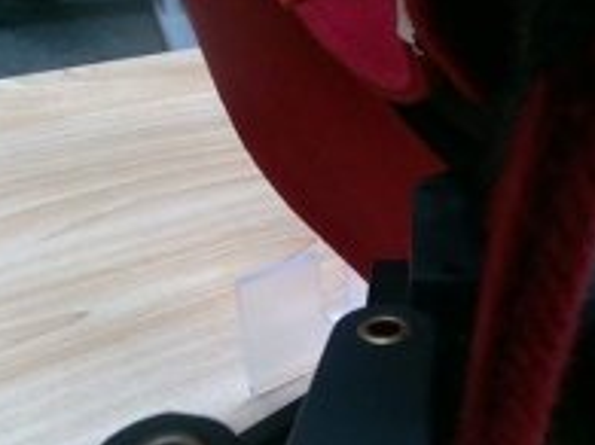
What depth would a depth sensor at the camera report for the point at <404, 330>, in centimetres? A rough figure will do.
Looks like 7 centimeters.

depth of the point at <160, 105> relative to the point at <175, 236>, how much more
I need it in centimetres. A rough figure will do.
7 centimeters behind.

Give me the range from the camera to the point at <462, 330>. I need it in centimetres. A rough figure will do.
That's 8 centimeters.

